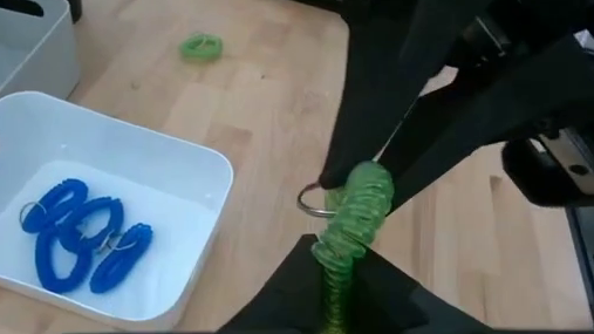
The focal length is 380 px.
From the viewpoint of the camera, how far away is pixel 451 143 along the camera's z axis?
0.349 feet

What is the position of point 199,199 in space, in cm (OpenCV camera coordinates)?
(-8.8, 3.0, 34.0)

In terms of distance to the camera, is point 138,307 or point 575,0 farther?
point 138,307

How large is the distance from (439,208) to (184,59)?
34.4 centimetres

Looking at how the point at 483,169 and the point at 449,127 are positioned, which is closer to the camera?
the point at 449,127

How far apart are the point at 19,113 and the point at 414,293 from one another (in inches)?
13.25

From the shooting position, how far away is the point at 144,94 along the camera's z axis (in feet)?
1.386

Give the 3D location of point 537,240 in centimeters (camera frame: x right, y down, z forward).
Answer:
(25.4, 7.8, 40.0)

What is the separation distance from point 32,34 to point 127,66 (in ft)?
0.315

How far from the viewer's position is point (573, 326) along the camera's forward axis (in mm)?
348

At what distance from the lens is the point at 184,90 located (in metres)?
0.437

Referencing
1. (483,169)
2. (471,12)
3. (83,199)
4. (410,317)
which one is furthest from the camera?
(483,169)

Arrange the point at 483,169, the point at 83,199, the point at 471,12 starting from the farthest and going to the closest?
the point at 483,169 > the point at 83,199 > the point at 471,12

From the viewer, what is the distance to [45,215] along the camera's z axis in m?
0.310

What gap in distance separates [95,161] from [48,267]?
0.335ft

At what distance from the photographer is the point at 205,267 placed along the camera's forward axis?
0.317 m

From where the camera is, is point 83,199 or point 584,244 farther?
point 584,244

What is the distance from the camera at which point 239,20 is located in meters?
0.530

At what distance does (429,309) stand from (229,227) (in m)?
0.295

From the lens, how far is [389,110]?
9.9 centimetres

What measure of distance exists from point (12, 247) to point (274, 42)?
0.376 metres

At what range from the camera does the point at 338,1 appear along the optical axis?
57.5 centimetres

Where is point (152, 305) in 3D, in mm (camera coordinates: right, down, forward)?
(-112, 108, 288)
